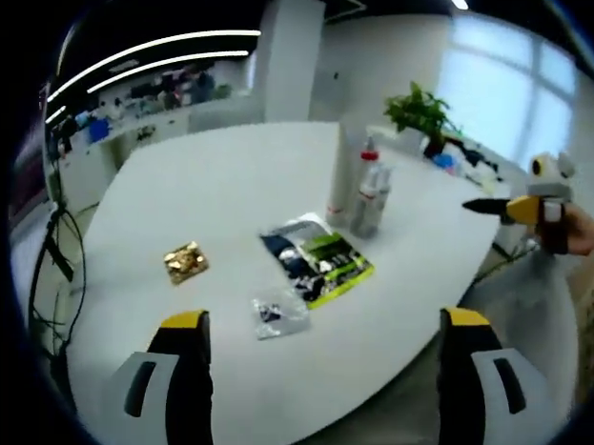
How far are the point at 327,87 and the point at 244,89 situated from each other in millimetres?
2674

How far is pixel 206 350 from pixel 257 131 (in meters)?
0.988

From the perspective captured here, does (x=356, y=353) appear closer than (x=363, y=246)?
Yes

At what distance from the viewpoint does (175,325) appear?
79mm

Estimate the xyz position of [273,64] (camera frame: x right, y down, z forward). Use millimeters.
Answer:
(-371, -2046, 2028)

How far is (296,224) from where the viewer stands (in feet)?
1.157

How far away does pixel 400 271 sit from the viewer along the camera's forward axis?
0.279 metres

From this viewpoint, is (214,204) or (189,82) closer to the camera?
(214,204)

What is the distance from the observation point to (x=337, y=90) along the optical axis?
2.728m

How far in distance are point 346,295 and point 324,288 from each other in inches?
1.20

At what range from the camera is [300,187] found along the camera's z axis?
465 millimetres

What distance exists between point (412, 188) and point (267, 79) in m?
2.515

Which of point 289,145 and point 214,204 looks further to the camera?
point 289,145

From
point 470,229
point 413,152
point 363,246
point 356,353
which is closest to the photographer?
point 356,353

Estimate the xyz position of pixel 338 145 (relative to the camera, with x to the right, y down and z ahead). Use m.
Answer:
(0.058, -0.110, 0.268)

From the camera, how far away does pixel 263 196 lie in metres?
0.423

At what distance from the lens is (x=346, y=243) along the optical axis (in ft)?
1.034

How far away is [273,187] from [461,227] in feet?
1.577

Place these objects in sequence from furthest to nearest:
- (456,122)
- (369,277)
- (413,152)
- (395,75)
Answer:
(395,75) > (456,122) > (413,152) > (369,277)

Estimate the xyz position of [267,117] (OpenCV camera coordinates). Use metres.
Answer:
(-0.434, -1.434, 2.504)

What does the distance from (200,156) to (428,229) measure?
2.307 ft

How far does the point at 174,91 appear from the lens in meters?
3.083

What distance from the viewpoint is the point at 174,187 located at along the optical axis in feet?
1.458
